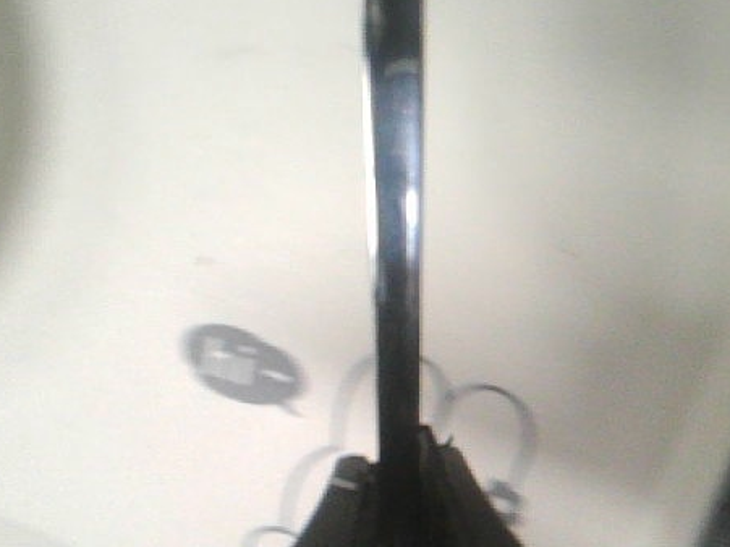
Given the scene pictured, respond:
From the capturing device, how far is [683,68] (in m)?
0.183

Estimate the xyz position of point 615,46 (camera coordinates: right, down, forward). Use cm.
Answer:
(5.8, -5.2, 18.4)

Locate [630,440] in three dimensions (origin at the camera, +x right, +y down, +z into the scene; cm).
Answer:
(6.5, 4.1, 19.3)

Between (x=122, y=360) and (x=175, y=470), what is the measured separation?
0.032 metres

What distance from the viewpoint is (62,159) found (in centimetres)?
20.3

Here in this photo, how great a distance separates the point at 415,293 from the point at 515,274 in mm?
85

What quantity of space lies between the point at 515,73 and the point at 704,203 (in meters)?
0.054

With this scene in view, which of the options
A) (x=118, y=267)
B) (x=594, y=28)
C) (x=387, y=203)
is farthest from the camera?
(x=118, y=267)

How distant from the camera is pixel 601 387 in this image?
0.193m

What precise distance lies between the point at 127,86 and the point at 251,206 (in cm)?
4.2

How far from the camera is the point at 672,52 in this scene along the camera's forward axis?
0.183 metres

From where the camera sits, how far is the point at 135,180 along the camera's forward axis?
0.202m

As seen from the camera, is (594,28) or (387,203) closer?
(387,203)

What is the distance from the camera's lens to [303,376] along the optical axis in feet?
0.664

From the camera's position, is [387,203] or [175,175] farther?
[175,175]

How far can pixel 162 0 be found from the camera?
0.196 metres

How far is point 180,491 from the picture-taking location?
0.210m

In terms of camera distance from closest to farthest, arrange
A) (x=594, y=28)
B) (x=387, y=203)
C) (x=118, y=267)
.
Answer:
(x=387, y=203), (x=594, y=28), (x=118, y=267)

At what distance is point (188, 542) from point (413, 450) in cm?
11.9

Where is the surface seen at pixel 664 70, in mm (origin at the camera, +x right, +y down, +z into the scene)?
(69, -47, 183)

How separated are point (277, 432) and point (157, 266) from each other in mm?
52

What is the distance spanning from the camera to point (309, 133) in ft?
0.642

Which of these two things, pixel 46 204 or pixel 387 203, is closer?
pixel 387 203
